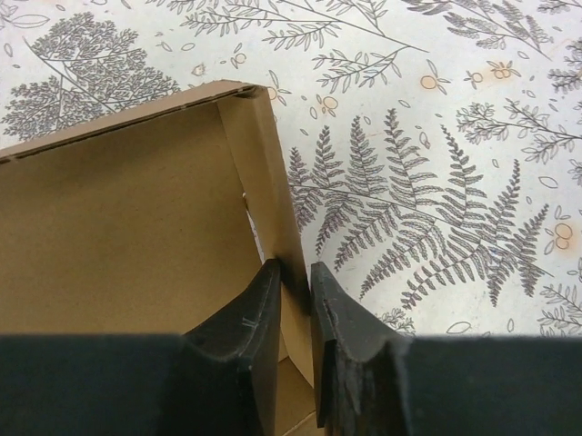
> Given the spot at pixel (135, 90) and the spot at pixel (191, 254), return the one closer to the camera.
spot at pixel (191, 254)
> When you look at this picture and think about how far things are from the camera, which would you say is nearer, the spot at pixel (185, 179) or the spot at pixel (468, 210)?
spot at pixel (185, 179)
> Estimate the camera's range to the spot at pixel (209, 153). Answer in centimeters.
16.2
